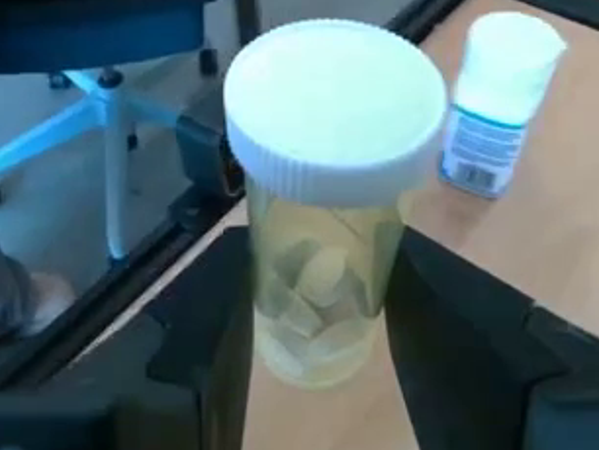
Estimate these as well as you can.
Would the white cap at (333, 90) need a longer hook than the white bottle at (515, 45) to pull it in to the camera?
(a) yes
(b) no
b
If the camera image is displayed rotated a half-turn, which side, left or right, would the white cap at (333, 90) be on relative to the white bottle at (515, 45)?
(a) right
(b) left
a
